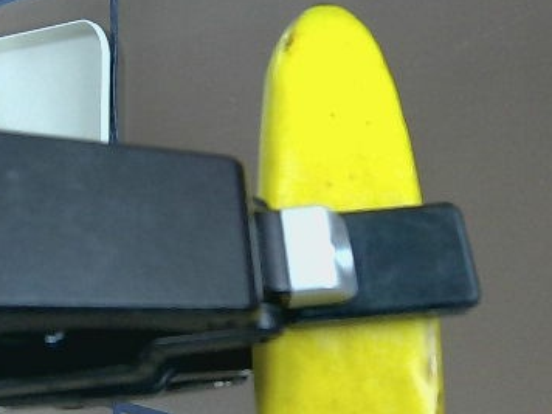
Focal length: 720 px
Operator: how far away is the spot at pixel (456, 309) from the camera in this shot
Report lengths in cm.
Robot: 13.0 cm
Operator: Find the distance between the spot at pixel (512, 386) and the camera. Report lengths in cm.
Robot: 42.9 cm
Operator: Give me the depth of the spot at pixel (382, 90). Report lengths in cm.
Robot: 14.3 cm
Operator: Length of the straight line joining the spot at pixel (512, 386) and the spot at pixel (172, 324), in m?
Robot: 0.362 m
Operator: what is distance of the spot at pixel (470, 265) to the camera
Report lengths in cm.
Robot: 13.3 cm
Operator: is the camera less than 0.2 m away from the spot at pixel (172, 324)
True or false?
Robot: True
